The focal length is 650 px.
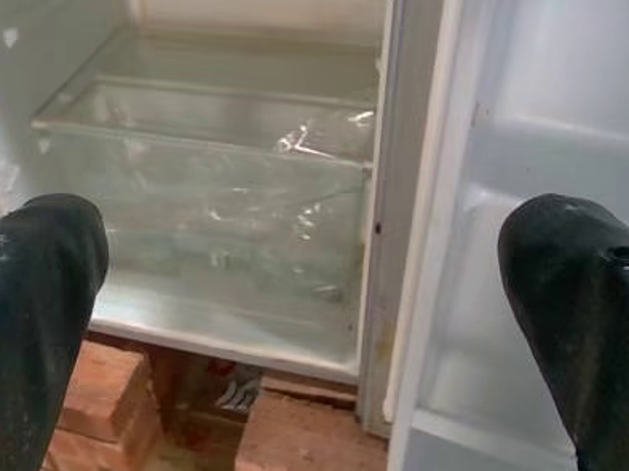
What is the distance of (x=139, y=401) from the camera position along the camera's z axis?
83.7cm

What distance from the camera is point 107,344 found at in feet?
2.713

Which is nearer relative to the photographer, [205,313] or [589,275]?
[589,275]

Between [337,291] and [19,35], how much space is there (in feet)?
1.515

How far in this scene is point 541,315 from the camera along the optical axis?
0.313 ft

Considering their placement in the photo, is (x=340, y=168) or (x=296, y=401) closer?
(x=340, y=168)

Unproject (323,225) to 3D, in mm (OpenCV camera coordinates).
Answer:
(7, -11, 728)

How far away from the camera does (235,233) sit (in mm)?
770

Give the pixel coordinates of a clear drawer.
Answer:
(213, 170)

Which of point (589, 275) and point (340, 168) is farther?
point (340, 168)

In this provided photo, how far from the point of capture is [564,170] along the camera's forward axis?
0.378m

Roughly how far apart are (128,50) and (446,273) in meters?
0.598

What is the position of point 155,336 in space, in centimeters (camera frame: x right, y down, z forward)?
(-19.5, 12.2, 78.7)

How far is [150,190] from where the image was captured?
747 mm

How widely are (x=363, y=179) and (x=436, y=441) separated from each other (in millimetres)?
253

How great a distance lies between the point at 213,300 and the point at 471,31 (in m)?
0.576

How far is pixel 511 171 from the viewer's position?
0.380 metres

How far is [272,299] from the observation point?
0.815m
